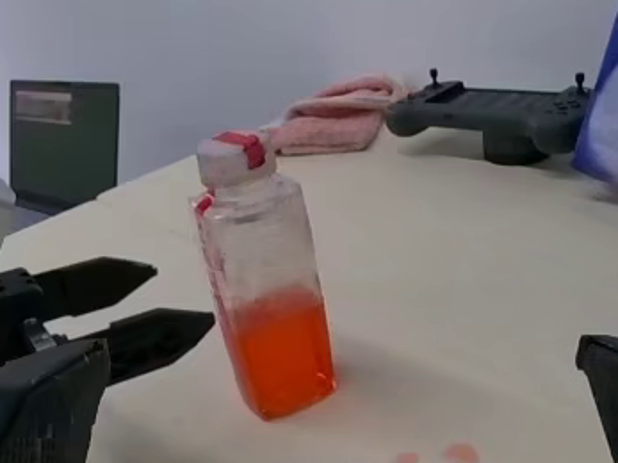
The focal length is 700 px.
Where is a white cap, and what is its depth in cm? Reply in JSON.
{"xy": [234, 157], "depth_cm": 33.4}
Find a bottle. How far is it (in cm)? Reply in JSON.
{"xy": [253, 223], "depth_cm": 34.5}
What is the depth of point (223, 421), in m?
0.412
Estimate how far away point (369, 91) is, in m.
0.856
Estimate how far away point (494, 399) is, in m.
0.385
